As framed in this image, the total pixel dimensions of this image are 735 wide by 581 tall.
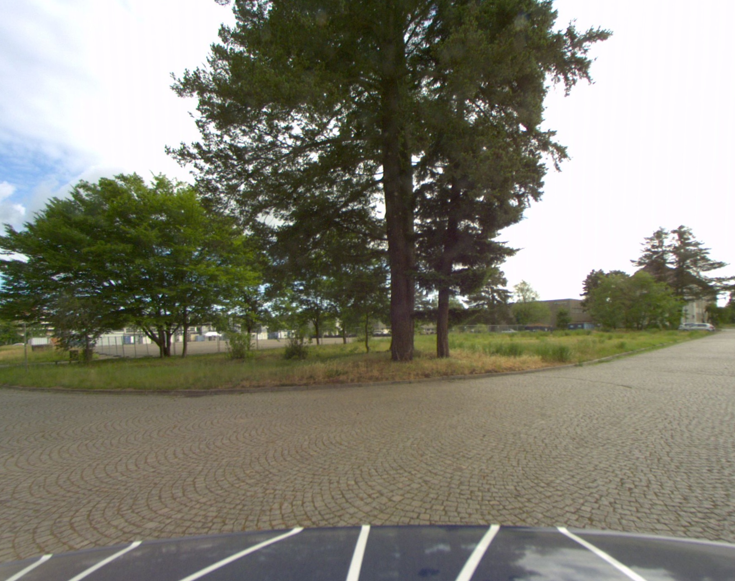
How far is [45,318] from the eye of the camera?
20.5 metres

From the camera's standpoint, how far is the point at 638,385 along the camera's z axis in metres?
10.6

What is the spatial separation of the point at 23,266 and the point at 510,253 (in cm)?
2388

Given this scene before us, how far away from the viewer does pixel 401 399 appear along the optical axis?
31.6ft

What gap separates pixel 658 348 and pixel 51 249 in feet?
127

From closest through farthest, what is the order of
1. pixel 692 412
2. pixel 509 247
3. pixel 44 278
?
pixel 692 412
pixel 509 247
pixel 44 278

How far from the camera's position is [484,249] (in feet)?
46.7

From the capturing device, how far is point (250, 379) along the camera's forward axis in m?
13.1

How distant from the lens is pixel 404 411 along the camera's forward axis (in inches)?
317

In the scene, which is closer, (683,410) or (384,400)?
(683,410)

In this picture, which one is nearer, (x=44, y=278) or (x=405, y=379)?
(x=405, y=379)

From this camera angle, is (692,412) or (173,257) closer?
(692,412)

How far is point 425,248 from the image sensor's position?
50.6 ft

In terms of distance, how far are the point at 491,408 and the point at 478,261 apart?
699 centimetres

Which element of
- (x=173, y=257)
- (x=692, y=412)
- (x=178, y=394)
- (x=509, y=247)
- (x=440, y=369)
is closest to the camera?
(x=692, y=412)

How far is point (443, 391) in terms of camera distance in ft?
36.2

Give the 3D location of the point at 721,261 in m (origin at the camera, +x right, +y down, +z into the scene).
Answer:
(68.58, -5.41, 75.33)

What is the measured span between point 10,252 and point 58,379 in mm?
11121

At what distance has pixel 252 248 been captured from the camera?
14.5 meters

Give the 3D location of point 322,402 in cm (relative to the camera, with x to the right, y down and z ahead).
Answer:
(-114, 286, 949)

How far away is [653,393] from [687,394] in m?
0.73

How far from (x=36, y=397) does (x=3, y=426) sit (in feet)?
19.2

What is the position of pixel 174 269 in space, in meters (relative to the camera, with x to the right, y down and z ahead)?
(-11.95, -1.22, 23.95)
